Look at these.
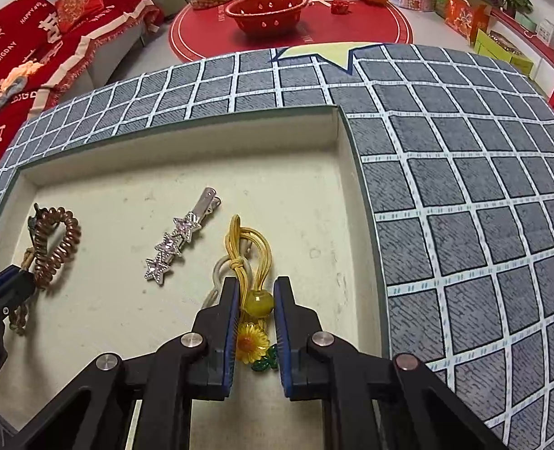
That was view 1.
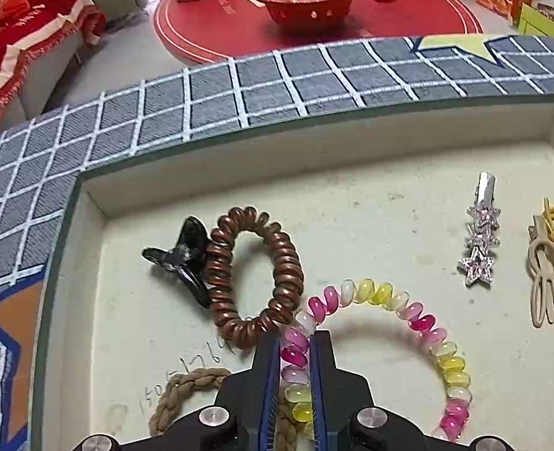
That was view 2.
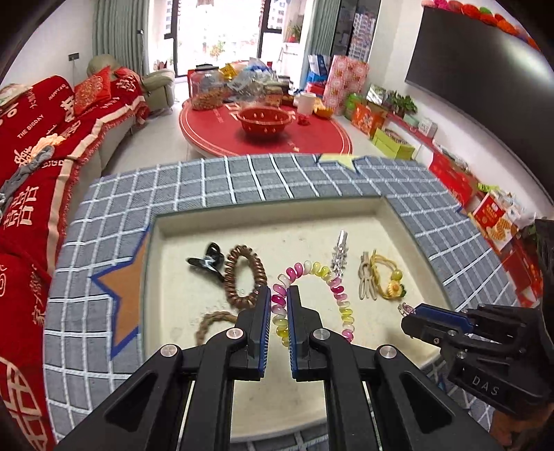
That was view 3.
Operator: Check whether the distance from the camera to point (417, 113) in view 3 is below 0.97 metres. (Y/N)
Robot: N.
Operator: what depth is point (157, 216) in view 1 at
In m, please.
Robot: Looking through the camera, point (157, 216) in view 1 is about 0.164 metres away.
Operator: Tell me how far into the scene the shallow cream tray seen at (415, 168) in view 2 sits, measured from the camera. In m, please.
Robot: The depth of the shallow cream tray seen at (415, 168) in view 2 is 0.194 metres.
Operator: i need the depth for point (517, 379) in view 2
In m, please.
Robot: Along the camera's viewing axis, point (517, 379) in view 2 is 0.118 metres out.
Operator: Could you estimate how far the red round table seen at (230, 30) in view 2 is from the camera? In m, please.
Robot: The red round table seen at (230, 30) in view 2 appears at a camera distance of 0.650 metres.
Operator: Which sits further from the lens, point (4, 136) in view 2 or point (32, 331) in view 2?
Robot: When point (32, 331) in view 2 and point (4, 136) in view 2 are compared by camera distance, the farther is point (4, 136) in view 2.
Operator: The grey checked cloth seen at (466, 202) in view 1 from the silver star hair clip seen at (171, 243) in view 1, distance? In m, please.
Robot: The silver star hair clip seen at (171, 243) in view 1 lies at a distance from the grey checked cloth seen at (466, 202) in view 1 of about 0.181 metres.
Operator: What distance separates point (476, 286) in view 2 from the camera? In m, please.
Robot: From where the picture was taken, point (476, 286) in view 2 is about 0.146 metres away.
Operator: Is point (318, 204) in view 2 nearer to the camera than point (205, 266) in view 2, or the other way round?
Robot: Between point (205, 266) in view 2 and point (318, 204) in view 2, the one that comes first in depth is point (205, 266) in view 2.
